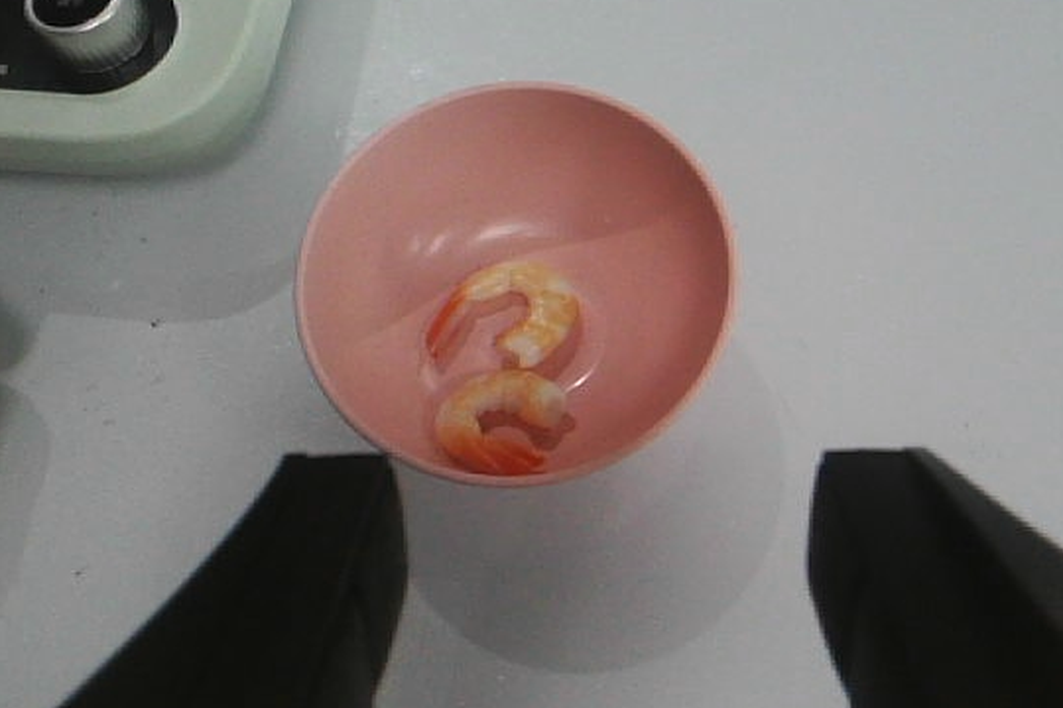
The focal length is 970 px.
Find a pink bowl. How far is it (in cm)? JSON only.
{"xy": [554, 176], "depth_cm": 34.6}
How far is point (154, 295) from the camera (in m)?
0.36
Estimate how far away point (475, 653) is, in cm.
30.7
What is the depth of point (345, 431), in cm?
34.0
